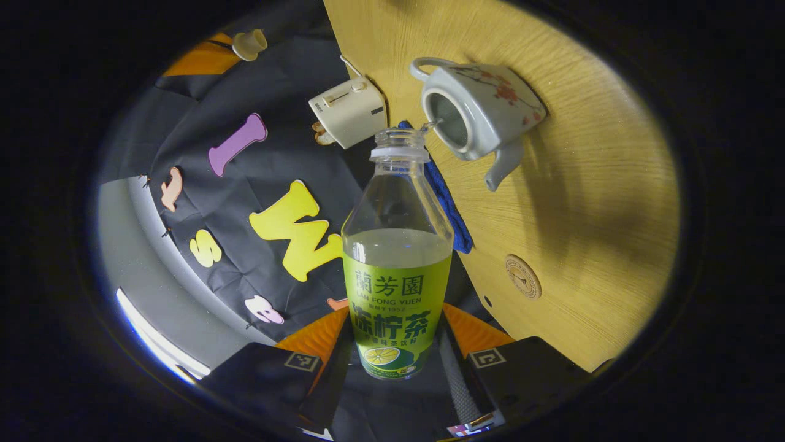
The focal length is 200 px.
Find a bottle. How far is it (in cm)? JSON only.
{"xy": [396, 231], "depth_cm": 8.7}
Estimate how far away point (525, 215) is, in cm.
19.5
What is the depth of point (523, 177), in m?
0.165
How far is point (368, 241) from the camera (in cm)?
8.8
